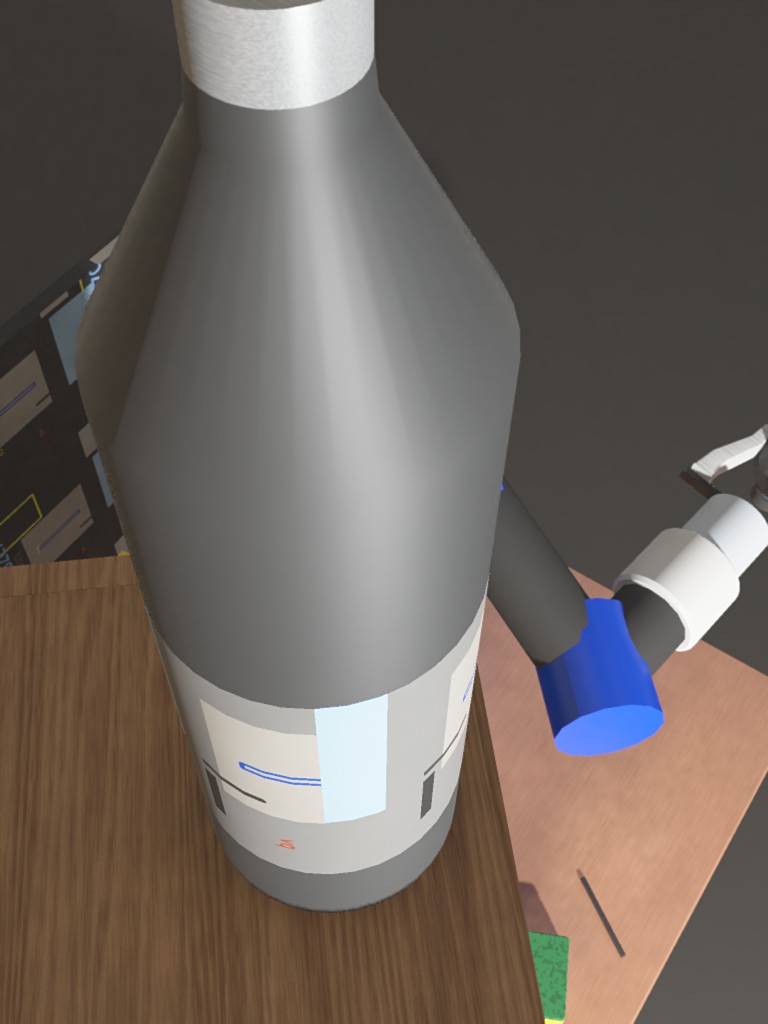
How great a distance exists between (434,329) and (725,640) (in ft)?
6.693

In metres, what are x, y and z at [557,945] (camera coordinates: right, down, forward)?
(0.142, 0.354, 0.965)

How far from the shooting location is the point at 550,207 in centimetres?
281.4

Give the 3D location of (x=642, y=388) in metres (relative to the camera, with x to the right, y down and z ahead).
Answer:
(0.543, -0.259, 2.484)

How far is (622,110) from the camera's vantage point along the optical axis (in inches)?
119.39

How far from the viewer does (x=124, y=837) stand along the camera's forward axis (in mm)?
413

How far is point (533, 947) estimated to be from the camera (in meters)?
0.964

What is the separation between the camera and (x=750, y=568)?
2.225 m

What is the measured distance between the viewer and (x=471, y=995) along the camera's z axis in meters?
0.384

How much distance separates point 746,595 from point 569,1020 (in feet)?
4.469

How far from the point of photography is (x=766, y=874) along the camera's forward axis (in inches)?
74.33

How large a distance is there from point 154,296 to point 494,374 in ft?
0.209

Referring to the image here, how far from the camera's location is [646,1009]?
1769 mm

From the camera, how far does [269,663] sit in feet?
0.839

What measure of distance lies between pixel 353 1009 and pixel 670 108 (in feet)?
9.871

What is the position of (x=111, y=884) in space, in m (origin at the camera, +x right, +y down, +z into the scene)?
(-0.093, 0.127, 0.404)

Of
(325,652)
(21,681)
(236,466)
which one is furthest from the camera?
(21,681)

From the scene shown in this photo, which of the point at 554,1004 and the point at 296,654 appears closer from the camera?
the point at 296,654

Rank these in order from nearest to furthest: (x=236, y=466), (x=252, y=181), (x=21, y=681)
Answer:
(x=252, y=181), (x=236, y=466), (x=21, y=681)

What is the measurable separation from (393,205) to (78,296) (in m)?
1.105

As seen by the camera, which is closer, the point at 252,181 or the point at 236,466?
the point at 252,181

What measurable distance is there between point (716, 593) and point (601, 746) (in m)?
0.140
